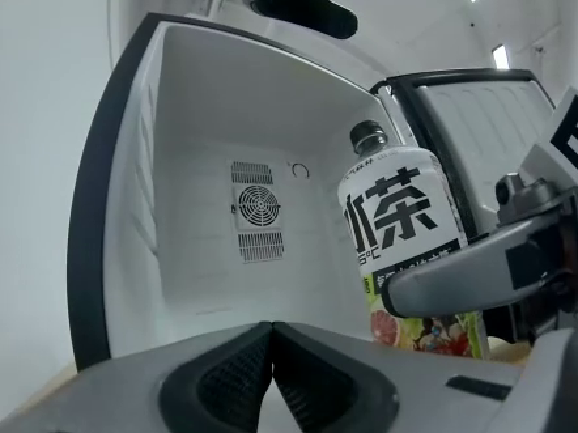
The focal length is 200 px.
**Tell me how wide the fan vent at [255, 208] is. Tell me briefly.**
Probably around 0.081 m.

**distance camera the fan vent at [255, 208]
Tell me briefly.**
I'd say 0.363 m.

